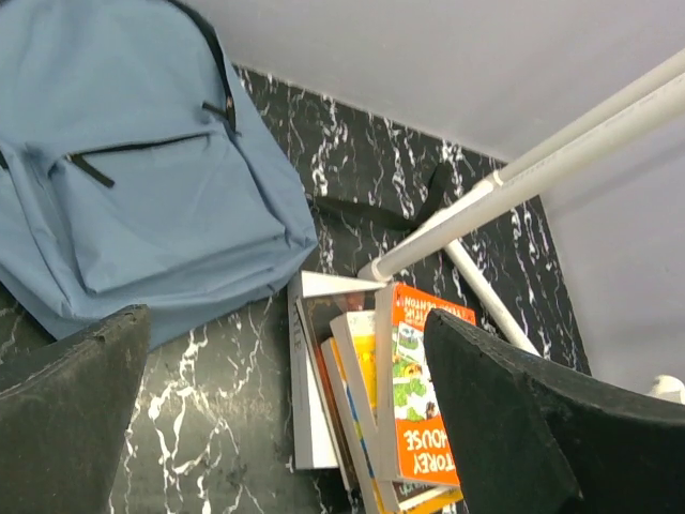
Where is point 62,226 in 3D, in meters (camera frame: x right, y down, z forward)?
(-0.265, -0.029, 0.411)

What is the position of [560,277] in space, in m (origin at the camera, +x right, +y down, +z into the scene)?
(0.415, 0.040, 0.934)

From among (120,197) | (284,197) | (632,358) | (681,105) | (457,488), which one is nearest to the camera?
(681,105)

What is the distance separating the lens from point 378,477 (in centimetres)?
45.2

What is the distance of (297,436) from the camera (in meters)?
0.510

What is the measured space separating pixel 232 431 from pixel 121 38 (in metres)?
0.462

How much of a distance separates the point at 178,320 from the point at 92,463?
1.233 feet

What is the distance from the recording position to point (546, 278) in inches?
35.67

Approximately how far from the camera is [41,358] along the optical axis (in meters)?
0.091

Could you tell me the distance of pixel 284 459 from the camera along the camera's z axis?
0.499 meters

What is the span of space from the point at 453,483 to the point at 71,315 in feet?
1.272

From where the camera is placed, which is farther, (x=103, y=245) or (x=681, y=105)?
(x=103, y=245)

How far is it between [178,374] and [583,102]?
2.740 feet

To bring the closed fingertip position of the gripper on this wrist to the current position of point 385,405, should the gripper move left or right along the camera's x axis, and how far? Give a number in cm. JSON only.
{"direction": "right", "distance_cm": 6.0}

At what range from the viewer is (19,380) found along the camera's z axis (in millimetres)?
79

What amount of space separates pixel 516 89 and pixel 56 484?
89.4 centimetres

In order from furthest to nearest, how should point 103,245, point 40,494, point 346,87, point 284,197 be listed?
1. point 346,87
2. point 284,197
3. point 103,245
4. point 40,494

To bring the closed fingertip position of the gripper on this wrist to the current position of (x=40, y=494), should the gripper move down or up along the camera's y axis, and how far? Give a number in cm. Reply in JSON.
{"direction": "down", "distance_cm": 2.5}

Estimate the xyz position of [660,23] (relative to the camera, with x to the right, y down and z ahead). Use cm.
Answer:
(47.6, -35.2, 74.8)

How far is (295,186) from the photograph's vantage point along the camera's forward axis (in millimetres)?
597

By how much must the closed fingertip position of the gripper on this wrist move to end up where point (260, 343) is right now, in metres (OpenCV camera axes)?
(-0.079, 0.083, 0.392)

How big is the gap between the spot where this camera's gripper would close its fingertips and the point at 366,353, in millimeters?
357

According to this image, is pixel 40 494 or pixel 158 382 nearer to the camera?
pixel 40 494

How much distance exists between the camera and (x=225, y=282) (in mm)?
477

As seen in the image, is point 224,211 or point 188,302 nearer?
point 188,302

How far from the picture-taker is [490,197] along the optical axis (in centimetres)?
48.0

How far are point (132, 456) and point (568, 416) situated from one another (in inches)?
17.66
